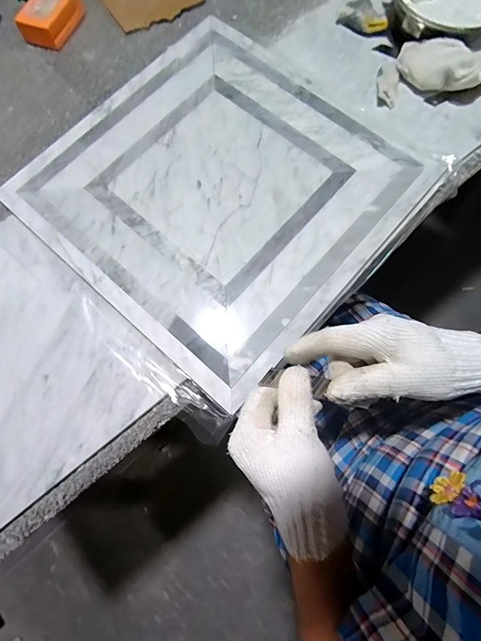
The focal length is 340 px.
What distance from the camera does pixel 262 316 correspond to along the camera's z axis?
1.205ft

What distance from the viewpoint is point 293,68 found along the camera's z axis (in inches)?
18.58

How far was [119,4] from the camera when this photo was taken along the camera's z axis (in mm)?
542

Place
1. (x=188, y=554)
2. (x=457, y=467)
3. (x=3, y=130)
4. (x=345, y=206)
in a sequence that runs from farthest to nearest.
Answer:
(x=188, y=554), (x=3, y=130), (x=345, y=206), (x=457, y=467)

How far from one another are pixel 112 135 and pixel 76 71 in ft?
0.546

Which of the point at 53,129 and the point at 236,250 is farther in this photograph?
the point at 53,129

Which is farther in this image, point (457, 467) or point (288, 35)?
point (288, 35)

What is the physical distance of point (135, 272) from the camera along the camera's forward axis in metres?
0.386

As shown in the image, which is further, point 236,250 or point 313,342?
point 236,250

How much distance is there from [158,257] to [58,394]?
0.186m

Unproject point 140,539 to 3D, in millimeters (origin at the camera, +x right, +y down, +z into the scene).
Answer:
(-312, 680, 1037)

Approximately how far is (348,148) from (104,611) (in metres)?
1.343

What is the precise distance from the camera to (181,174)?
1.387 feet

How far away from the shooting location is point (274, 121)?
444 mm

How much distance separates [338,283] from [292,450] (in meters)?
0.211

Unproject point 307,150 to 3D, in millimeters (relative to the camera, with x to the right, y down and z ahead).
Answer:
(85, -216, 432)

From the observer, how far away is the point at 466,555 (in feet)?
0.563

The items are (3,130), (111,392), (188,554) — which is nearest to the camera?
(111,392)

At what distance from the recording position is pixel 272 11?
1.748ft

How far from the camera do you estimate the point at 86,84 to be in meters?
0.499

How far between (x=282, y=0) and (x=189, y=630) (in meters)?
1.499

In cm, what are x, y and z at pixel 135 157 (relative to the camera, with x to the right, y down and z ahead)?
(-13.5, -20.9, 43.0)

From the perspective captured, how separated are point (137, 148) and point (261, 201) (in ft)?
0.585
